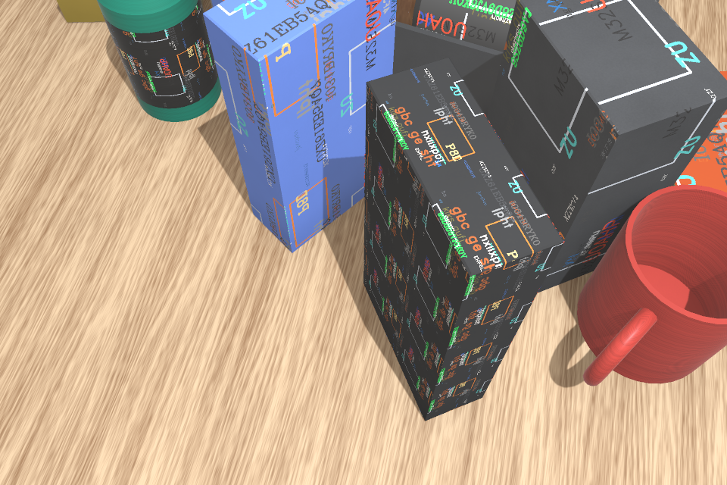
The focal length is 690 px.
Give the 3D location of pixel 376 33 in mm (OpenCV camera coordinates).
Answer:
(7, -106, 351)

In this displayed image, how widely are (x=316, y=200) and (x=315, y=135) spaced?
0.062 m

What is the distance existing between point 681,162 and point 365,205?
16.3cm

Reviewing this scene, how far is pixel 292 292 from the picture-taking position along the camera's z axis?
0.439 m

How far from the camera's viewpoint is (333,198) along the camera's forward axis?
1.447 feet

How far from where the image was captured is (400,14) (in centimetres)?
50.0

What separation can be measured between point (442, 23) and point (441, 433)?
281 millimetres

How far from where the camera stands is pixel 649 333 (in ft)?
1.190

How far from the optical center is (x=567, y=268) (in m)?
0.422

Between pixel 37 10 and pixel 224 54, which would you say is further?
pixel 37 10

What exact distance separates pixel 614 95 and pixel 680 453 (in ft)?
0.700

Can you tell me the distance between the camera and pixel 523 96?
1.204 ft

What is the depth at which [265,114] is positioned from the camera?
333 mm

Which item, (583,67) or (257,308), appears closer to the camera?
(583,67)

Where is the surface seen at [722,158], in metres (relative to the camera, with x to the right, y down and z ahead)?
(0.221, -0.052, 0.426)

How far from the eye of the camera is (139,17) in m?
0.420

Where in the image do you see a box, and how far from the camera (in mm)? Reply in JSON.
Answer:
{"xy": [447, 235], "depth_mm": 245}

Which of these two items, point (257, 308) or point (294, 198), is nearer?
point (294, 198)
